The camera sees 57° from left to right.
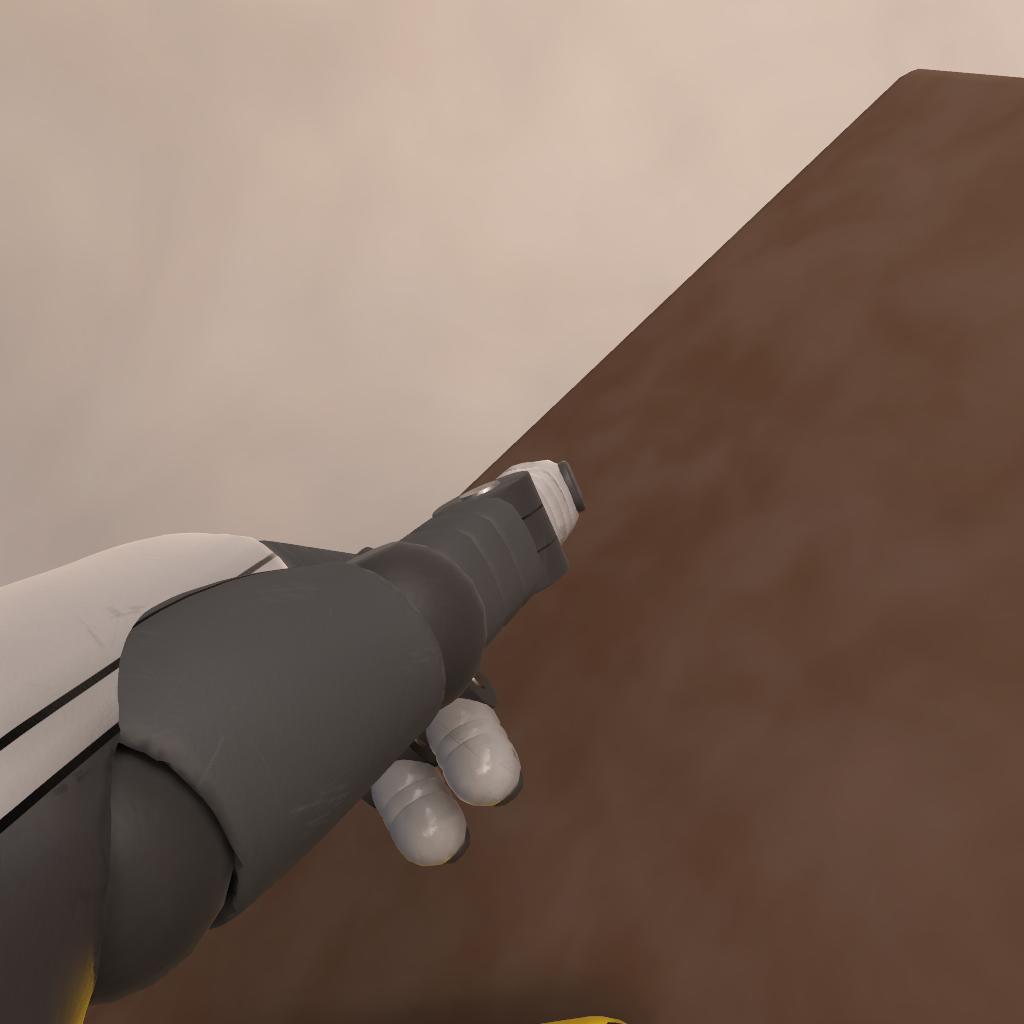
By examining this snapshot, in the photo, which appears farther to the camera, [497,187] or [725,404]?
[497,187]

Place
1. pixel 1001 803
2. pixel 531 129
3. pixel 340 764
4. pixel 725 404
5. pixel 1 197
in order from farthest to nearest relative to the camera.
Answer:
pixel 531 129 → pixel 1 197 → pixel 725 404 → pixel 1001 803 → pixel 340 764

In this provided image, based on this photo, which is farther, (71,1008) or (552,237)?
(552,237)

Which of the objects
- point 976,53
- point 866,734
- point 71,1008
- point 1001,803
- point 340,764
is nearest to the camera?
point 71,1008

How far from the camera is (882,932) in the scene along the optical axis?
0.18 meters

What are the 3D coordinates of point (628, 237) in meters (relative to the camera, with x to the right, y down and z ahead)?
(0.143, -0.336, 1.155)

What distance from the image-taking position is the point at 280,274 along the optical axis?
1.05m

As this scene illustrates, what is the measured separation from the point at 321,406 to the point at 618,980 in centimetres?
99.1

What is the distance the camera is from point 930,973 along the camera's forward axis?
16.7cm

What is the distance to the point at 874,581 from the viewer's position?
22.3 cm

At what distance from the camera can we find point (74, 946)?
0.219 feet

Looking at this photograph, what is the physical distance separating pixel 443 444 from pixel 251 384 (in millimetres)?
250

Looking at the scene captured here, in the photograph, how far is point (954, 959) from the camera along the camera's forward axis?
0.17 m

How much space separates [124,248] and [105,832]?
1037 mm

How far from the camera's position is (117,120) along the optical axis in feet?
3.07

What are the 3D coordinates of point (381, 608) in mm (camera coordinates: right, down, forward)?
(-15, 11, 105)

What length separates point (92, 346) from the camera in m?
1.03

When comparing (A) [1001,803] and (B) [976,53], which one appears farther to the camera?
(B) [976,53]

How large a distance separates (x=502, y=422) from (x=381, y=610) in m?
1.12

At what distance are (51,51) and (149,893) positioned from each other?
40.43 inches

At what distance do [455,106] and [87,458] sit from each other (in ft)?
1.88

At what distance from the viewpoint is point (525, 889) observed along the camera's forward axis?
0.23 m

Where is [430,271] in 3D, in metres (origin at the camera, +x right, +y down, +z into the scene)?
(-0.095, -0.280, 1.100)
